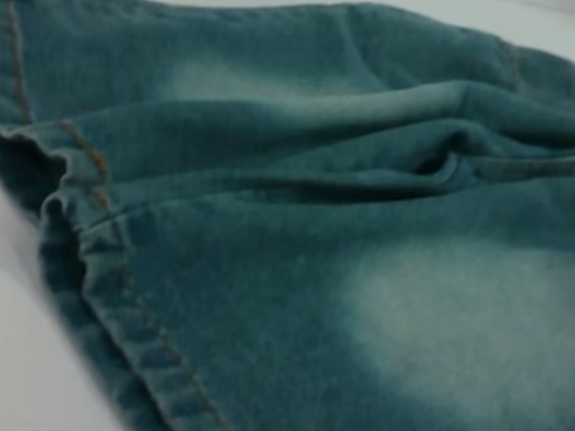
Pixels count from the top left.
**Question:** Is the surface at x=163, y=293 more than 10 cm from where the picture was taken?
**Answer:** yes

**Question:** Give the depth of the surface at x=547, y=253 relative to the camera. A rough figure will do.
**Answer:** roughly 39 cm

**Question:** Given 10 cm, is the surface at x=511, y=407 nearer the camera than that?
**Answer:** no

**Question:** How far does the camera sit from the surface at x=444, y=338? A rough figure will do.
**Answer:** roughly 30 cm

